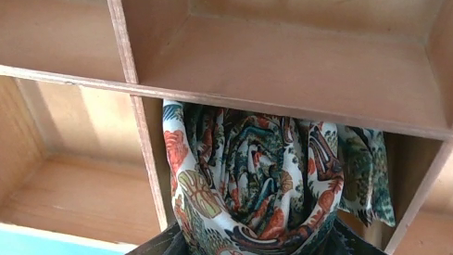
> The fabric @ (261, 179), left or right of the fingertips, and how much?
right: 0.001 metres
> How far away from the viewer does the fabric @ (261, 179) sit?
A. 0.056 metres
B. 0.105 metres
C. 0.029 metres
B
